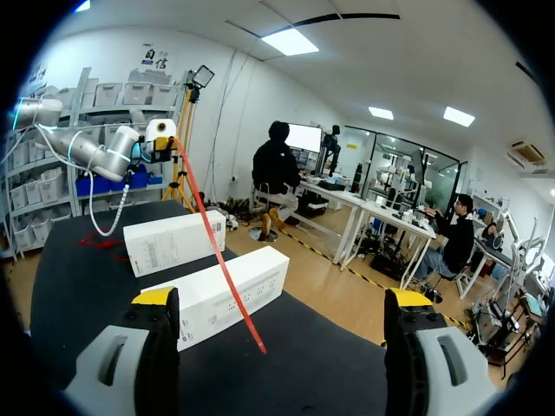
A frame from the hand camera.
Input: please estimate depth for point column 178, row 108
[metres]
Output: 1.65 meters.
Input: In this picture, how far from the camera is point column 348, row 291 (metres)?
Output: 1.54 meters.
Input: Tell me the distance from the viewpoint to point column 259, row 365. [metres]
Output: 0.22 meters.
Input: Which is farther from the spot the photo was taken from, point column 354, row 114 or point column 334, row 302?
Output: Point column 354, row 114.
Input: Tell me the distance from the viewpoint to point column 269, row 113. [metres]
Output: 3.09 meters.
Input: From this vantage point, how far off is point column 317, row 263 (metres)?
Output: 1.93 meters.
